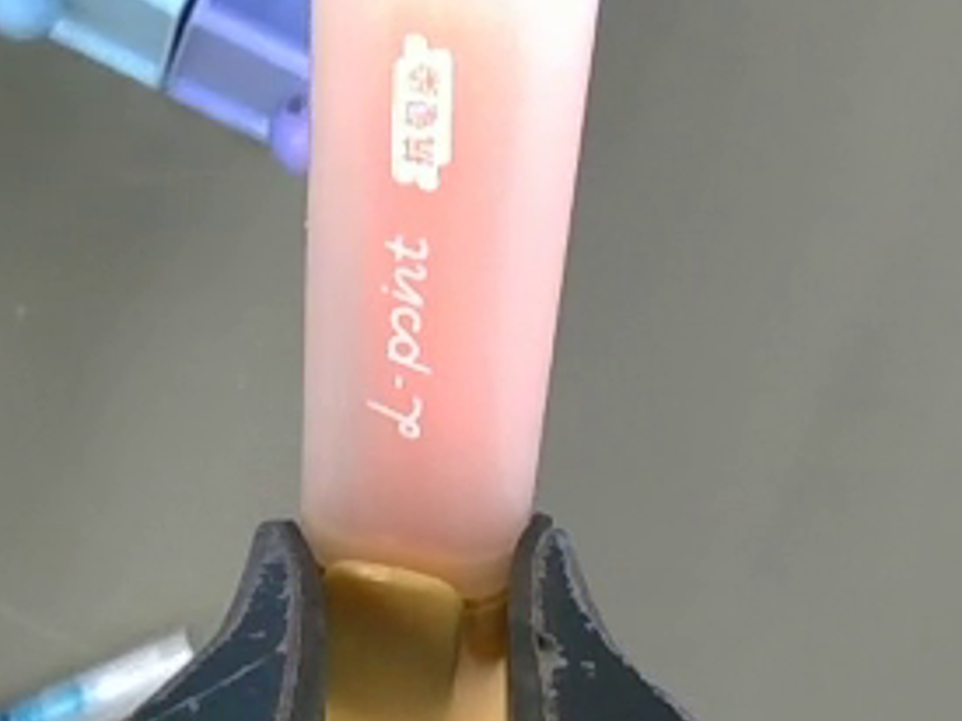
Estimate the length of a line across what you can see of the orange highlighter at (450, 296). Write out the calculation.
Actual span ≈ 2.2 cm
Edge pixels: (308, 292), (556, 299)
Apparent span = √((556 − 308)² + (299 − 292)²) = 248 px
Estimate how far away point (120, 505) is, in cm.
36.6
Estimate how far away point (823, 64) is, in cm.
42.4
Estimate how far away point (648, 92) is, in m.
0.41
